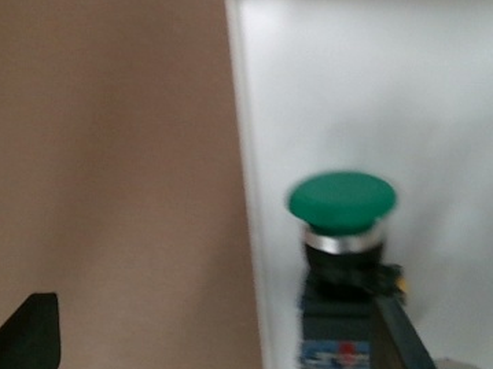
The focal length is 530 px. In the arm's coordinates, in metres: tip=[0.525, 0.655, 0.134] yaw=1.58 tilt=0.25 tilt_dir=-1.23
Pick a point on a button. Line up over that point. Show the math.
Button: pixel (341, 259)
Going straight down, the gripper lands at: (261, 232)
Offset right in the picture ≈ 0.035 m
Offset up in the picture ≈ 0.009 m (measured in the arm's xy plane; from this camera angle, the point appears below the landing spot)
Picture right, in the arm's axes = (cos(yaw), sin(yaw)) = (cos(1.58), sin(1.58)) = (-0.009, 1.000)
Picture up, in the arm's axes = (-sin(yaw), cos(yaw)) = (-1.000, -0.009)
Move = offset right × picture right + offset up × picture up = 0.035 × (-0.009, 1.000) + 0.009 × (-1.000, -0.009) = (-0.009, 0.035) m
Target = tip + move = (0.525, 0.655) + (-0.009, 0.035) = (0.516, 0.690) m
Length of the move = √((-0.009)² + 0.035²) = 0.036 m
Lined up already (within 0.02 m)? 0.036 ≥ 0.02, so no
